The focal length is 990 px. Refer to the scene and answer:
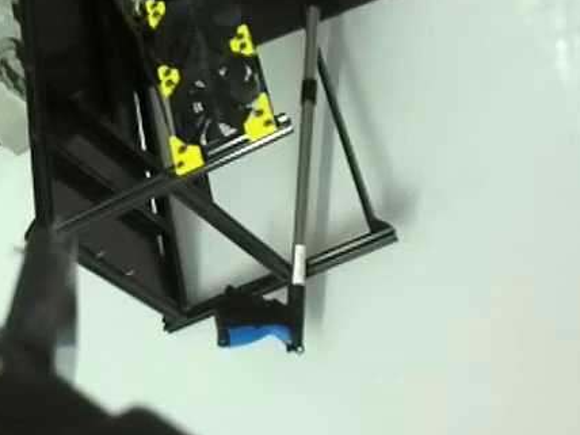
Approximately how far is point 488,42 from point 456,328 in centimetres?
47.0

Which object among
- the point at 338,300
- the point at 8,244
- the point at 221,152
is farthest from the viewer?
the point at 8,244

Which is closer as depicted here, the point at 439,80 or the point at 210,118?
the point at 210,118

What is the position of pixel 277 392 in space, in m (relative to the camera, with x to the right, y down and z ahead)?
(-0.022, 0.251, 1.472)

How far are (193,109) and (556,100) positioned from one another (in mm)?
588

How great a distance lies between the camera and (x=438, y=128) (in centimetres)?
157.3

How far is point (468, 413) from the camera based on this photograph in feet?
4.533

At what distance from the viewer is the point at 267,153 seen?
1.606m

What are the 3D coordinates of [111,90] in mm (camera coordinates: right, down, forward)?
(-290, -208, 1591)

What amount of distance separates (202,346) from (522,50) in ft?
2.197

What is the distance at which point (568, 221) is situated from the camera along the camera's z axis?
4.750 feet

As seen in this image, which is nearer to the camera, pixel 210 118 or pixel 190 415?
pixel 210 118

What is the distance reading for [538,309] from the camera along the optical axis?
1.413m

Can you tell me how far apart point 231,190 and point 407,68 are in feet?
1.140

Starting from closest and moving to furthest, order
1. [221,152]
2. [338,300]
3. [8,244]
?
[221,152] → [338,300] → [8,244]

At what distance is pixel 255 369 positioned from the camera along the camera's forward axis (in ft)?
4.914

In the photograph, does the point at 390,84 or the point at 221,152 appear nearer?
the point at 221,152

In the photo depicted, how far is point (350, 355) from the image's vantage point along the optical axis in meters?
1.462

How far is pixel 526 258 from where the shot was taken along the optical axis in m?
1.445

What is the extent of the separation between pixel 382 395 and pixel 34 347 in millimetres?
1331

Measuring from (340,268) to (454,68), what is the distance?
0.373 meters

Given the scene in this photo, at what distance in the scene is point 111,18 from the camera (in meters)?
1.688

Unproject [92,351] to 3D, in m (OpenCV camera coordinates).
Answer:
(-0.321, 0.218, 1.607)
